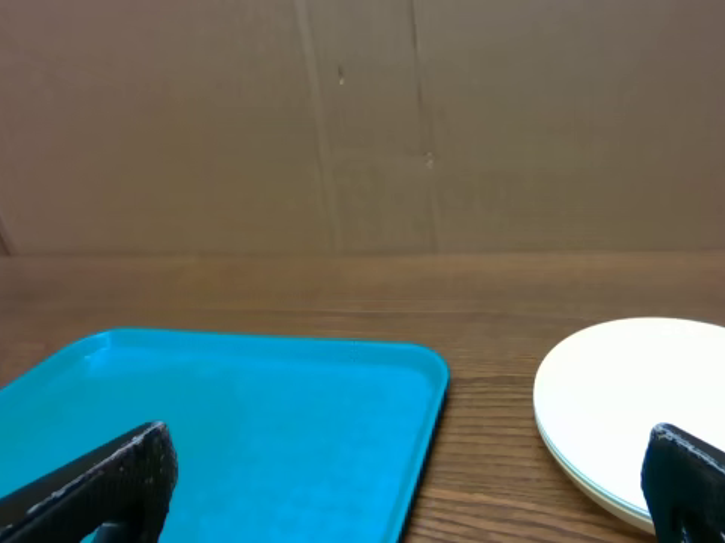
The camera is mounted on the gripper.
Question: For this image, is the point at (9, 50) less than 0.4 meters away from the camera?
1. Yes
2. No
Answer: 2. No

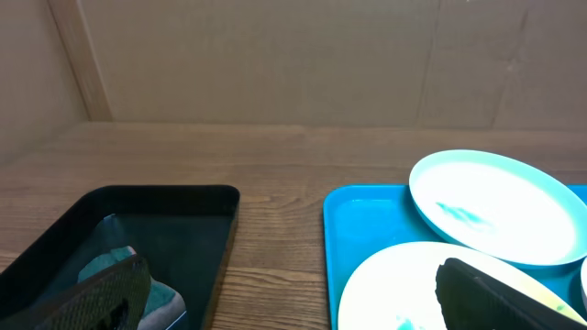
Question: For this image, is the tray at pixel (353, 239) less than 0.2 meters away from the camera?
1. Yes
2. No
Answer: 2. No

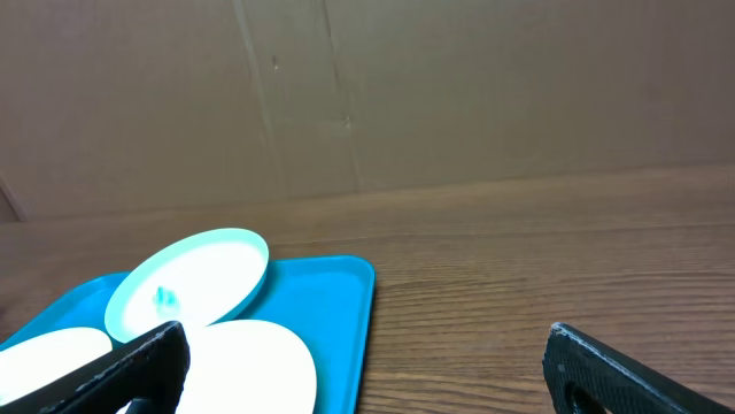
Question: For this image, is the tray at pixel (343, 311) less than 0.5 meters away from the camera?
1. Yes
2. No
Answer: 1. Yes

